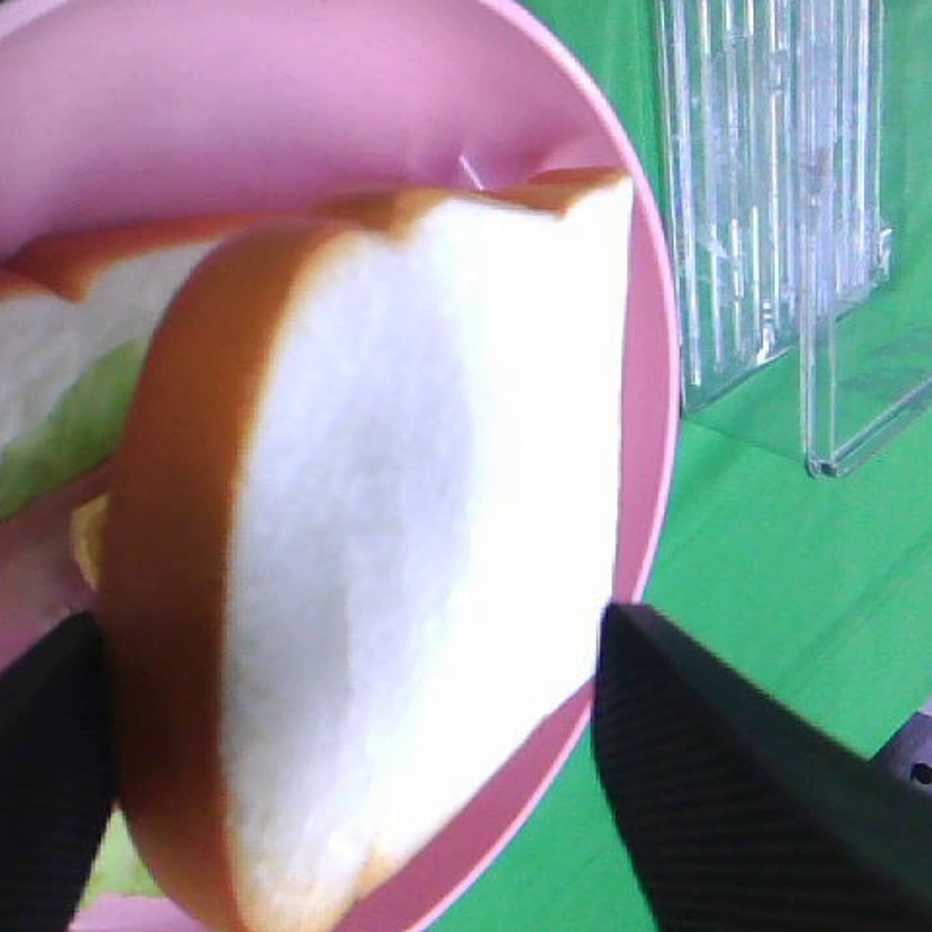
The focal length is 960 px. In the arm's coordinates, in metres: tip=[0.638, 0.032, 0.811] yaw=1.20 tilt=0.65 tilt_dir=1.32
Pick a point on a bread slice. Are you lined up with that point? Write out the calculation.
Bread slice: pixel (356, 554)
Where the gripper would land if it went straight down: (354, 675)
Offset right in the image ~ -0.001 m
Offset up in the image ~ 0.017 m
Image right, in the arm's axes = (cos(yaw), sin(yaw)) = (cos(1.20), sin(1.20)) = (0.362, 0.932)
Image up, in the arm's axes = (-sin(yaw), cos(yaw)) = (-0.932, 0.362)
Move = offset right * image right + offset up * image up = -0.001 * (0.362, 0.932) + 0.017 * (-0.932, 0.362) = (-0.016, 0.005) m
Target = tip + move = (0.638, 0.032) + (-0.016, 0.005) = (0.622, 0.037) m
Distance to move = sqrt((-0.016)**2 + 0.005**2) = 0.017 m
Lined up (within 0.02 m)? 0.017 < 0.02, so yes
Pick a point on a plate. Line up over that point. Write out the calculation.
Plate: pixel (63, 115)
Where the gripper would land if it went straight down: (354, 675)
Offset right in the image ~ -0.005 m
Offset up in the image ~ 0.067 m
Image right, in the arm's axes = (cos(yaw), sin(yaw)) = (cos(1.20), sin(1.20)) = (0.362, 0.932)
Image up, in the arm's axes = (-sin(yaw), cos(yaw)) = (-0.932, 0.362)
Move = offset right * image right + offset up * image up = -0.005 * (0.362, 0.932) + 0.067 * (-0.932, 0.362) = (-0.064, 0.020) m
Target = tip + move = (0.638, 0.032) + (-0.064, 0.020) = (0.574, 0.052) m
Distance to move = sqrt((-0.064)**2 + 0.020**2) = 0.067 m
Lined up to begin with (within 0.02 m)? 0.067 >= 0.02, so no
